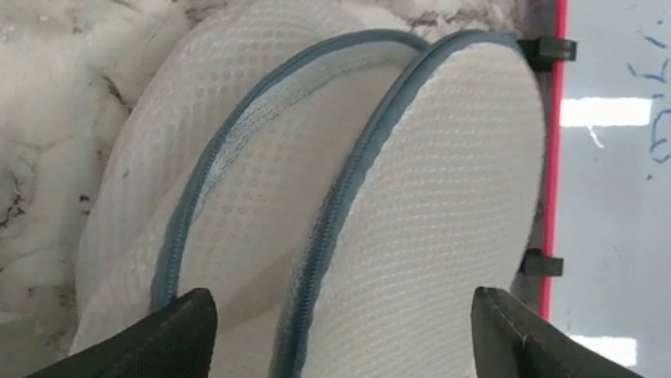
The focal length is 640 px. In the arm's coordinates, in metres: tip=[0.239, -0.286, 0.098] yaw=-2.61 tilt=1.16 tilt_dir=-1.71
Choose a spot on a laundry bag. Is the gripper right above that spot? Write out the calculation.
Laundry bag: pixel (332, 214)
Spot straight below the gripper: (309, 295)
Error right in the image ≈ 0.004 m
Error up in the image ≈ 0.019 m
Image right, in the arm's axes = (cos(yaw), sin(yaw)) = (cos(-2.61), sin(-2.61)) = (-0.862, -0.507)
Image up, in the arm's axes = (-sin(yaw), cos(yaw)) = (0.507, -0.862)
Move = error right × image right + error up × image up = 0.004 × (-0.862, -0.507) + 0.019 × (0.507, -0.862) = (0.006, -0.018) m
Target = tip + move = (0.239, -0.286) + (0.006, -0.018) = (0.245, -0.304) m
Length of the move = √(0.006² + (-0.018)²) = 0.019 m
Lined up (within 0.02 m)? 0.019 < 0.02, so yes
